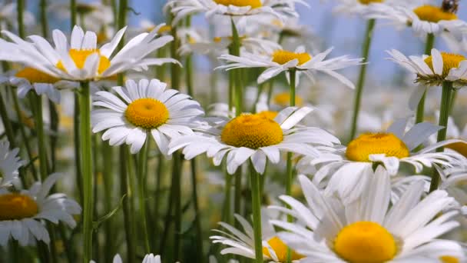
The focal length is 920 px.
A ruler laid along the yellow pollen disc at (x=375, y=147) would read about 0.7 inches.
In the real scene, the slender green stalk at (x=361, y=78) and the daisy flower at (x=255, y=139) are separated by 6.4 inches, point to point.
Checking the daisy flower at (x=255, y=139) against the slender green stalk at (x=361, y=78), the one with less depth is the daisy flower.
